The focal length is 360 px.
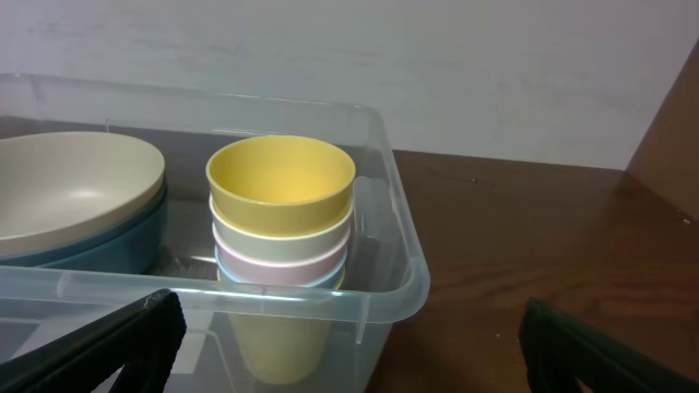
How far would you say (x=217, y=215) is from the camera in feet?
0.58

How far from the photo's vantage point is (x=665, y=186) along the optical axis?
1.874 feet

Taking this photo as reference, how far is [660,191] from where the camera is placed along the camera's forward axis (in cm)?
57.8

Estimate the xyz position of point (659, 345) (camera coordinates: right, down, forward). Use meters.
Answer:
(0.276, 0.133, 0.310)

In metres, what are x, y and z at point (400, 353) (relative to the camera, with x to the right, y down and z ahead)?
(0.043, 0.125, 0.280)

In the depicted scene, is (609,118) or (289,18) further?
(609,118)

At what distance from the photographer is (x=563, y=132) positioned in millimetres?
608

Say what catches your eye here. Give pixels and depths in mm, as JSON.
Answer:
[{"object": "container", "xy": [382, 186], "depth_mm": 270}]

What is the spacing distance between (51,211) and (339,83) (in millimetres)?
400

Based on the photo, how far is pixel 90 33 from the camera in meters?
0.52

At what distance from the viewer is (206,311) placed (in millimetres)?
160

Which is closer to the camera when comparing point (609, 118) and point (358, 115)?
point (358, 115)

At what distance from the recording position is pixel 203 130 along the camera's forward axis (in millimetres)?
375

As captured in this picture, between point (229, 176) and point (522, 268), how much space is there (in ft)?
1.08

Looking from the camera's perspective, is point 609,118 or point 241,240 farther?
point 609,118

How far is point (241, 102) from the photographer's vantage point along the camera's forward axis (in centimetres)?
36.9

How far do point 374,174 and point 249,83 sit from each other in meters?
0.34

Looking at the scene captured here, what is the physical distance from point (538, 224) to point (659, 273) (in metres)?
0.13
